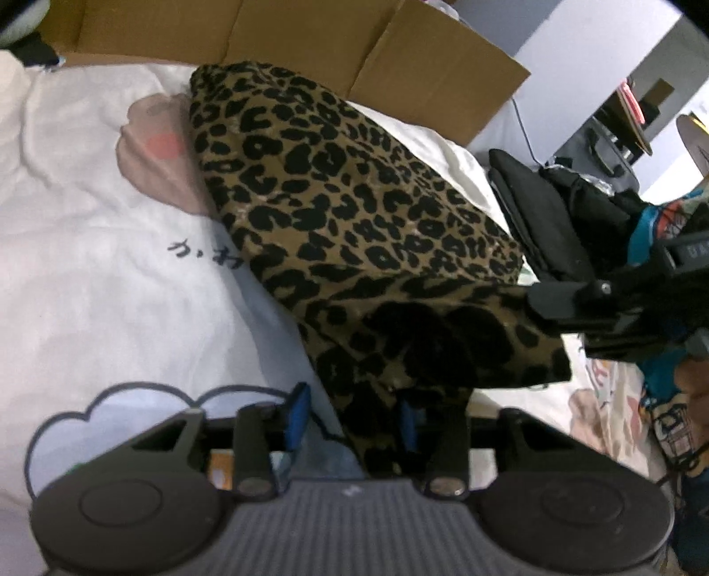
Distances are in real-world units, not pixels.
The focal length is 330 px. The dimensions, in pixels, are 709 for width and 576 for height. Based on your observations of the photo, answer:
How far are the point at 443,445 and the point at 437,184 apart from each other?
330mm

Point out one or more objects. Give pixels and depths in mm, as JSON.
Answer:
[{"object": "white printed bedsheet", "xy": [89, 221], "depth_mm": 157}]

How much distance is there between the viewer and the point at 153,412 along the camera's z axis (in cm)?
13.3

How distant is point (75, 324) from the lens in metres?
0.129

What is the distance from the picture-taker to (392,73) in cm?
40.2

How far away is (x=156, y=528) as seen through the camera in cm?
4.1

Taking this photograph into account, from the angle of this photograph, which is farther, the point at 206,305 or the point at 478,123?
the point at 478,123

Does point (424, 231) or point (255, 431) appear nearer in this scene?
point (255, 431)

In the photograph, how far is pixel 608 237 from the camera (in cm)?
53.7

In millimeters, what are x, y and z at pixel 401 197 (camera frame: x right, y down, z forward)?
(40, -94, 272)

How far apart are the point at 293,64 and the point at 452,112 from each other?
260 millimetres

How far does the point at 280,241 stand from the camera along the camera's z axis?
20.2cm

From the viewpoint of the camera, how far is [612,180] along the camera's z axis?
683 mm

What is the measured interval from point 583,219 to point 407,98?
1.490 ft

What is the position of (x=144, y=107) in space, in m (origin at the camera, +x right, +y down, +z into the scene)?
(-0.201, -0.190, 0.223)

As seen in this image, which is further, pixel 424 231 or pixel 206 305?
pixel 424 231

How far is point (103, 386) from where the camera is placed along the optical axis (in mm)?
124

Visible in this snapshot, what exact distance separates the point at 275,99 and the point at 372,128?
115mm
